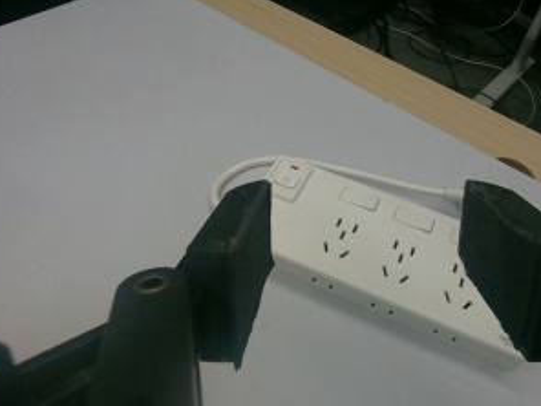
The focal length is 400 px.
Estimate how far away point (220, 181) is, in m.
0.33
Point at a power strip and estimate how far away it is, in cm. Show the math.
Position in the image: (360, 244)
Edge pixels: (375, 313), (420, 206)
Apparent span = sqrt((420 - 375)^2 + (313 - 206)^2) = 116 px
Actual span: about 8.8 cm
Distance = focal length * actual span / apparent span = 400 * 8.8 / 116 = 30.3 cm
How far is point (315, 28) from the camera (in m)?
0.55
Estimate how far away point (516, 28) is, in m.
1.96
